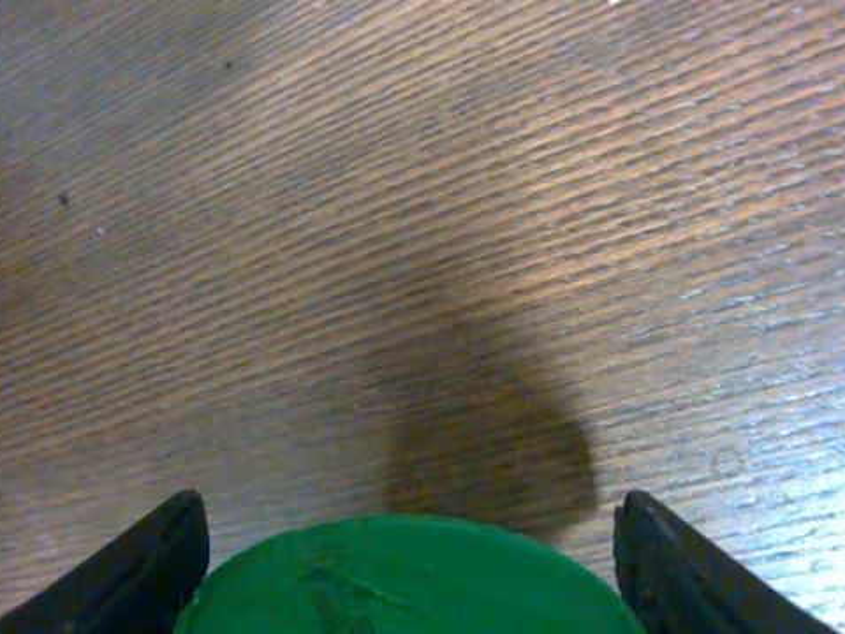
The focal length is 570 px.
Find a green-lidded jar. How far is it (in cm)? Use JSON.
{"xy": [384, 573], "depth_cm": 7.1}
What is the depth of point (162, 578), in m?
0.071
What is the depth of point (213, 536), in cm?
8.8
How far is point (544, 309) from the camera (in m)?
0.106
